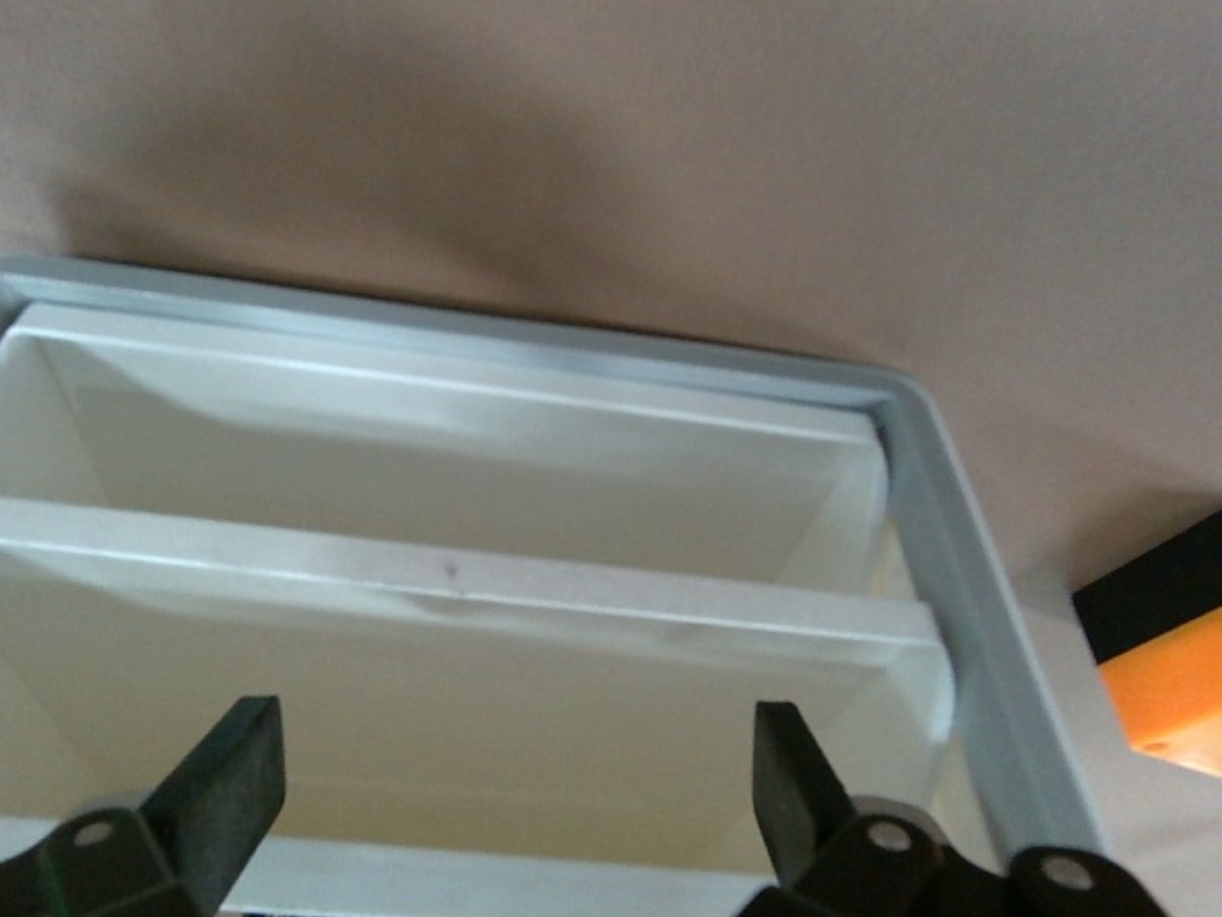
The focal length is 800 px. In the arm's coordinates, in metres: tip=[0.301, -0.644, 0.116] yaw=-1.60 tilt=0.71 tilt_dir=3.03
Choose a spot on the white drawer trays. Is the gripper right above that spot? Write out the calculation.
White drawer trays: at (436, 581)
Going straight down, the gripper lands at: (531, 614)
Offset right in the image ≈ -0.021 m
Offset up in the image ≈ 0.009 m
Image right, in the arm's axes = (cos(yaw), sin(yaw)) = (cos(-1.60), sin(-1.60)) = (-0.029, -1.000)
Image up, in the arm's axes = (-sin(yaw), cos(yaw)) = (1.000, -0.029)
Move = offset right × image right + offset up × image up = -0.021 × (-0.029, -1.000) + 0.009 × (1.000, -0.029) = (0.010, 0.021) m
Goal = tip + move = (0.301, -0.644) + (0.010, 0.021) = (0.311, -0.623) m
Length of the move = √(0.010² + 0.021²) = 0.023 m
Lined up (within 0.02 m)? 0.023 ≥ 0.02, so no
